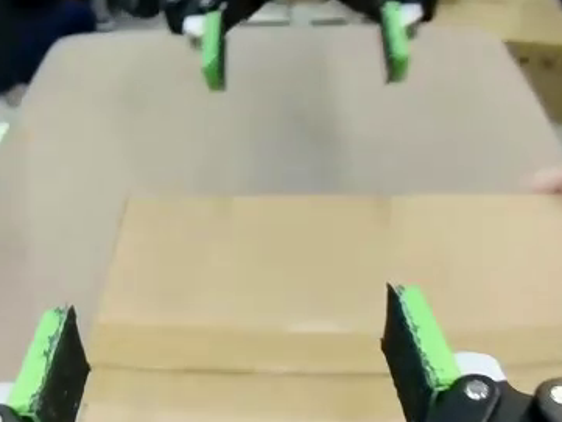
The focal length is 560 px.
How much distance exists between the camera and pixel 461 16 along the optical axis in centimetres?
183.9

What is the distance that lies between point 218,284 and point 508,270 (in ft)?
0.536

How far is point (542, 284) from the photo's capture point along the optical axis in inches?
11.78

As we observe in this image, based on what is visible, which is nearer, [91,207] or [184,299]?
[184,299]

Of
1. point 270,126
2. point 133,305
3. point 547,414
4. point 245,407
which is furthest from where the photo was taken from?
point 270,126

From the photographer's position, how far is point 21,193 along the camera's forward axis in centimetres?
49.6

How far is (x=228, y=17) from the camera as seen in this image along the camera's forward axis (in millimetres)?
289

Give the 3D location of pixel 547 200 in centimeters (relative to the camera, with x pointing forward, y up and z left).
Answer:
(34.5, 0.5, -17.5)

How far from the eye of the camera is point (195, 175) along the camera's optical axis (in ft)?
1.683

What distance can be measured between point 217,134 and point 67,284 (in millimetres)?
214

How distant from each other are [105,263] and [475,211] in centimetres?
28.4

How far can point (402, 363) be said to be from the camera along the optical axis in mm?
123

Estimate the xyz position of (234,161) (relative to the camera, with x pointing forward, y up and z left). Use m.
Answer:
(0.527, 0.046, 0.043)

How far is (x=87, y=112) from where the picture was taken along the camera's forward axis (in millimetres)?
584

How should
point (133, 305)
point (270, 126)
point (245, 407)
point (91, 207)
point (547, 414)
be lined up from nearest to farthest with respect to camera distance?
point (547, 414) < point (245, 407) < point (133, 305) < point (91, 207) < point (270, 126)

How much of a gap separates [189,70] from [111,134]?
0.136m

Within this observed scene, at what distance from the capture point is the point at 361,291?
11.71 inches

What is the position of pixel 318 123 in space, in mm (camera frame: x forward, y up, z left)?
(567, 87, -38)

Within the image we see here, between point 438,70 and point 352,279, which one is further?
point 438,70

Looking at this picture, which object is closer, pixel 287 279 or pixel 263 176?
pixel 287 279

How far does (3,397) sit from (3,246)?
394mm

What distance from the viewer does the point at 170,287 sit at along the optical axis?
297mm

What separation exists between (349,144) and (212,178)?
13.7 cm
